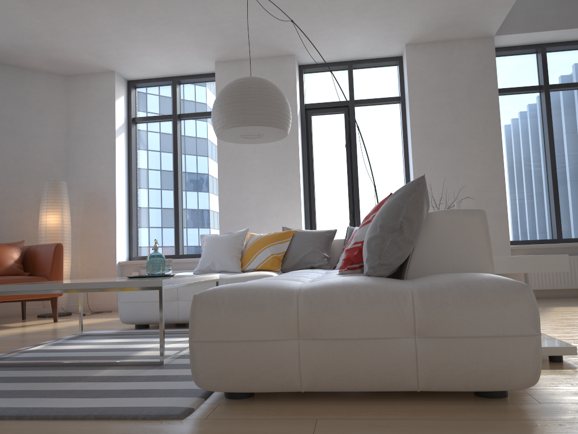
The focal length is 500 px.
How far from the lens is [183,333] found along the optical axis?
144 inches

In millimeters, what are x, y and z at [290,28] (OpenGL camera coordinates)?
(15, 2017, -5363)

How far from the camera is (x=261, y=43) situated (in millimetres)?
5698

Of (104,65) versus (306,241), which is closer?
(306,241)

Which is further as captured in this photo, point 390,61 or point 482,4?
point 390,61

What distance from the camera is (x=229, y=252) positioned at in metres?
4.71

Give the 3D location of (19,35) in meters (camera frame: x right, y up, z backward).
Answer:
(-2.85, 1.91, -5.29)

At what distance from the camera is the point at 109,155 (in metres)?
6.25

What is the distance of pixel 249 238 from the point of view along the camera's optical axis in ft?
16.0

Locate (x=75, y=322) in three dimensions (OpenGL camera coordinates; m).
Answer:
(-2.11, -1.04, -4.95)

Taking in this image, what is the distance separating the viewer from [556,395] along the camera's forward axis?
70.7 inches

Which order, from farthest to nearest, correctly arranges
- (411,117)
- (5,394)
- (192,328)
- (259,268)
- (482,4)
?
(411,117)
(482,4)
(259,268)
(5,394)
(192,328)

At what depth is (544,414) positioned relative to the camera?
1.59m

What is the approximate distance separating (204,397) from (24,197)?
5048 mm

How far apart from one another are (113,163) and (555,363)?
5.37 metres

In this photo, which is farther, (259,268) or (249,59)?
(249,59)

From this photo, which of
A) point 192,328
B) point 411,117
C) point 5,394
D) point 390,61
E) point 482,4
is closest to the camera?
point 192,328

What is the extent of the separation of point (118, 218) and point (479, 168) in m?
4.35

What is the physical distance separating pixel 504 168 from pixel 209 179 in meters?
3.69

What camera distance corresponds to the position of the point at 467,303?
1733 mm

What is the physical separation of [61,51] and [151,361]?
4509 mm

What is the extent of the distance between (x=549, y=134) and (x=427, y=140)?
1497 millimetres

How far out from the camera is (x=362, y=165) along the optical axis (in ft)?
20.6
